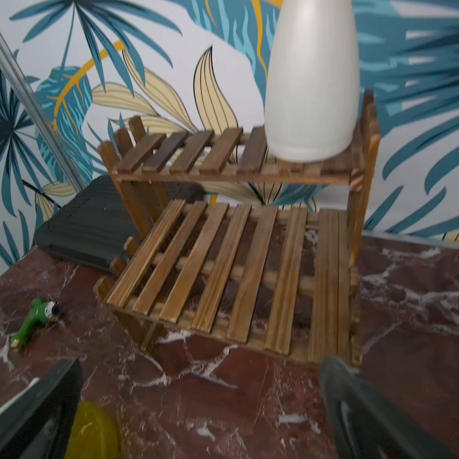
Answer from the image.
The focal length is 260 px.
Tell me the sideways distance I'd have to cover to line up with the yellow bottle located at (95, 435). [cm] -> 14.5 cm to the left
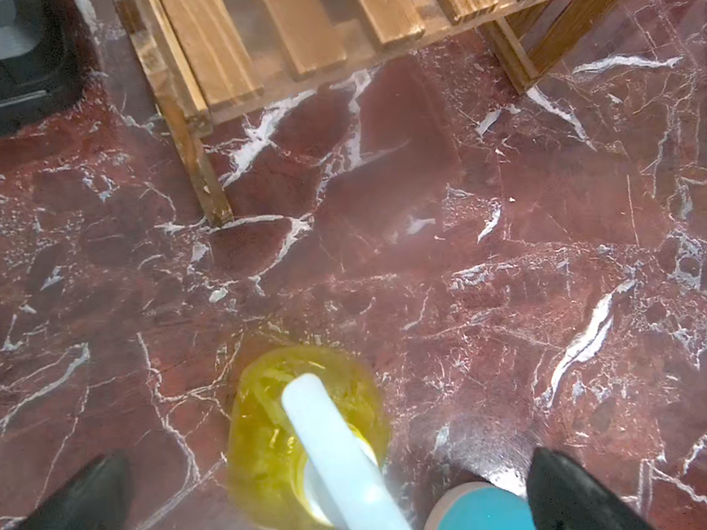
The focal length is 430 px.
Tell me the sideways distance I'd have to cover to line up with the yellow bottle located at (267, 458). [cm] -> 2.6 cm to the left
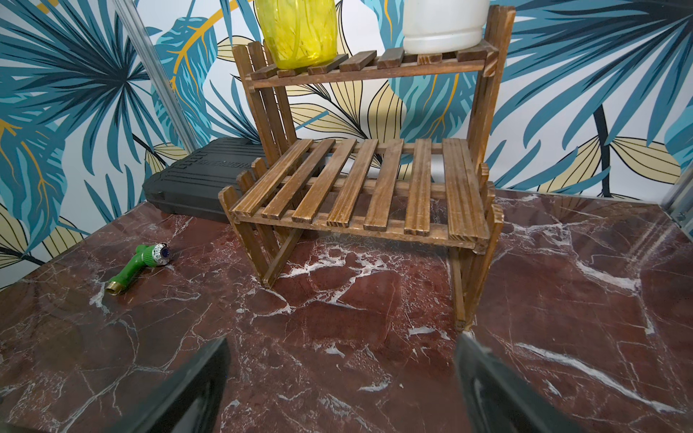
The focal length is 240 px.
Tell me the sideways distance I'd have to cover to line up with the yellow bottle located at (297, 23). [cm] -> 5.0 cm to the left
